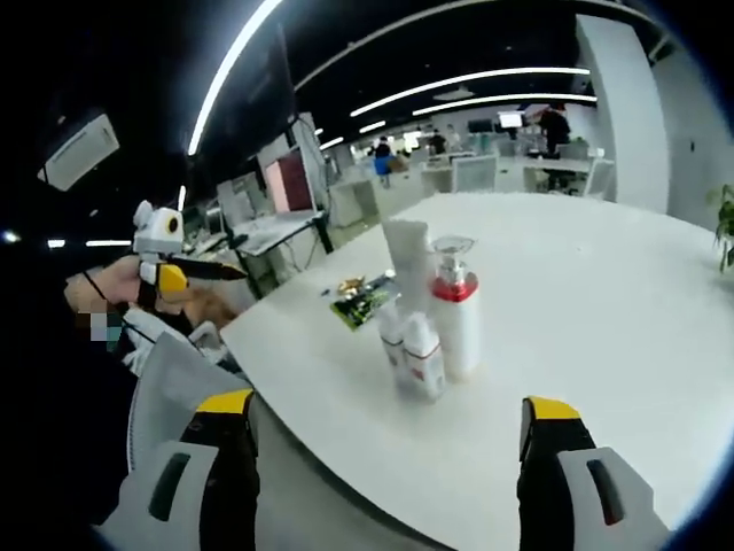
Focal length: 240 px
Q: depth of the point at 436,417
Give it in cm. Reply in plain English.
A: The picture puts the point at 436,417 at a depth of 23.3 cm.
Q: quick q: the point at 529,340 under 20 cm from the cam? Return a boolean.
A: False
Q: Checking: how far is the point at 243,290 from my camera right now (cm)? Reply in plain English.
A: The point at 243,290 sits 169.8 cm from the camera.
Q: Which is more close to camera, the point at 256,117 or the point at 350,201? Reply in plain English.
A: The nearer to the camera, of the point at 256,117 and the point at 350,201, is the point at 256,117.
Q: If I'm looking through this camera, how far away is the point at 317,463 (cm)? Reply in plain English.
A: Looking through the camera, the point at 317,463 is about 22.6 cm away.
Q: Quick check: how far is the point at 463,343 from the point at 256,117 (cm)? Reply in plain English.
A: The actual distance between the point at 463,343 and the point at 256,117 is close to 87.0 cm.
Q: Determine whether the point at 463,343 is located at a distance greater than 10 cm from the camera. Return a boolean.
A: True
